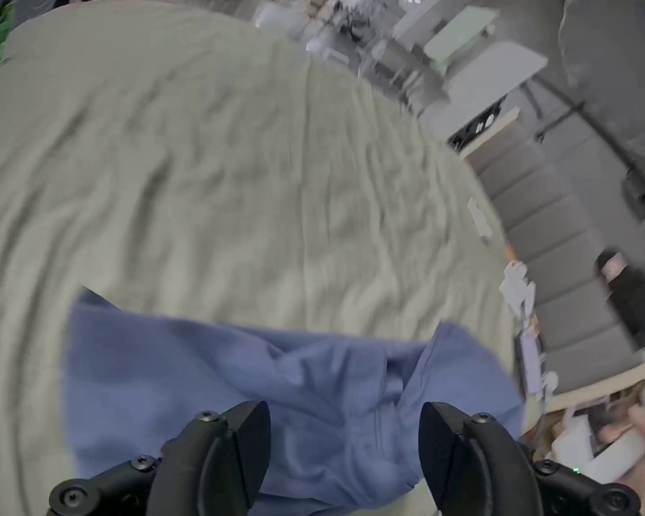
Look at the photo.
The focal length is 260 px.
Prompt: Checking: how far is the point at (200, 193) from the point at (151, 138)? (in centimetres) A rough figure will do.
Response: 11

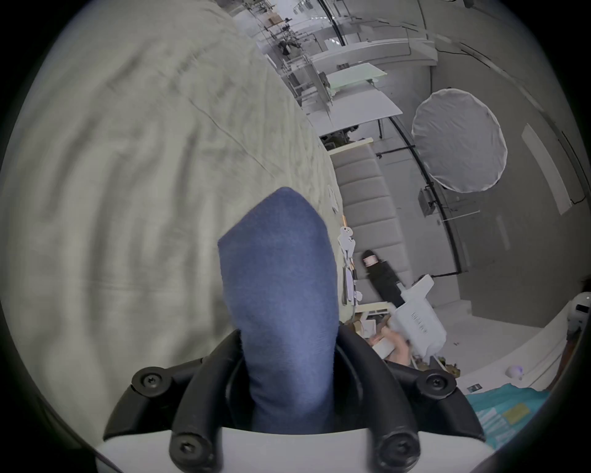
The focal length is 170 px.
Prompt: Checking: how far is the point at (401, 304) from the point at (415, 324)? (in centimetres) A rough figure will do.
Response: 5

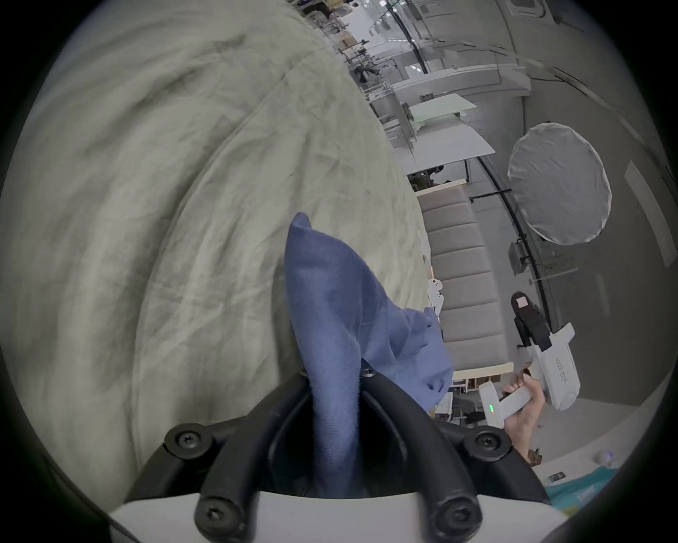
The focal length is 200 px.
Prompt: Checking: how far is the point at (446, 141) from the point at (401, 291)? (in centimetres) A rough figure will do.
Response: 345

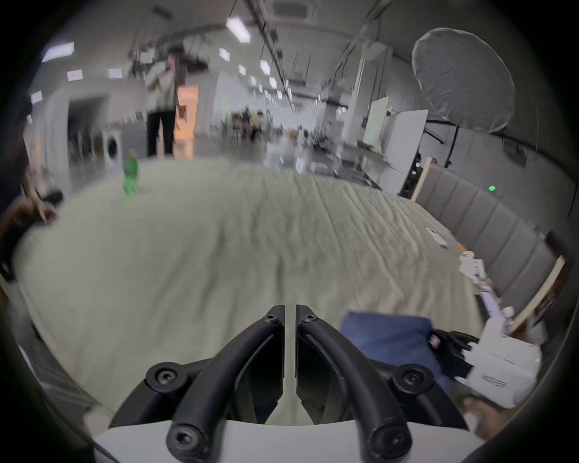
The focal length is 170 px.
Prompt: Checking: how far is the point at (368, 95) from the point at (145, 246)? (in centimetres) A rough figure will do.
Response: 673

